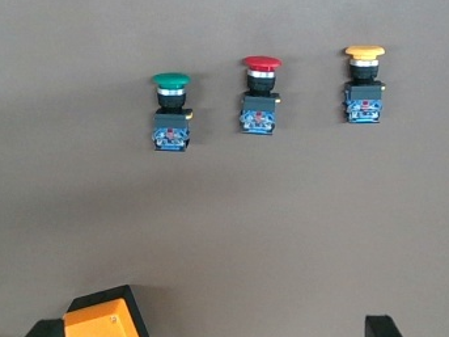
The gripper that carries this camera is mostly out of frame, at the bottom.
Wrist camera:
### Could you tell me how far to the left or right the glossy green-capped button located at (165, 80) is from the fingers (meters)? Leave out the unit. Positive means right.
-0.070

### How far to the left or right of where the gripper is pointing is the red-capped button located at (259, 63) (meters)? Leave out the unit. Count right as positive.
+0.025

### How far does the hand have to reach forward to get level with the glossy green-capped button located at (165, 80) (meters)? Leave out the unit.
0.359

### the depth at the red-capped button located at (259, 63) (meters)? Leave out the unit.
0.507

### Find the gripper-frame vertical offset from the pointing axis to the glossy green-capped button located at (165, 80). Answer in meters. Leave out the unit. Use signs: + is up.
+0.080

